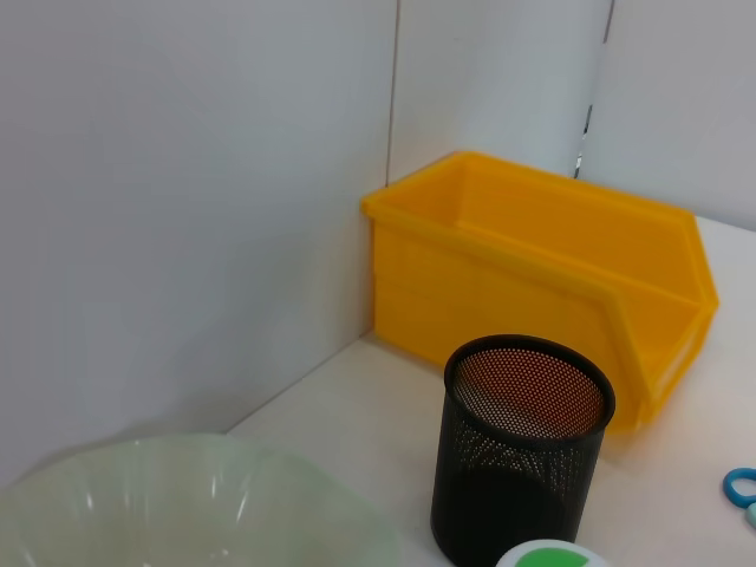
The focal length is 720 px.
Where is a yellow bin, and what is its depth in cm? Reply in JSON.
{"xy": [489, 247], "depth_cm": 44.5}
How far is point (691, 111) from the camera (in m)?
0.755
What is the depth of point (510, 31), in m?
0.587
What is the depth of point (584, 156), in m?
0.842
